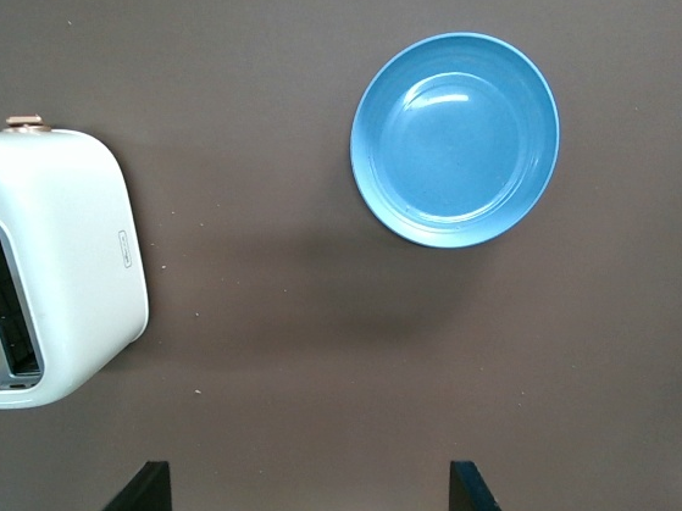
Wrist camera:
Q1. If a printed copy of the photo were rotated by 180 degrees once, where would the toaster be, right or left?
A1. right

Q2. I want to add a text label beside the toaster on its side facing the gripper. Should it go to the right or left of the toaster?
A2. right

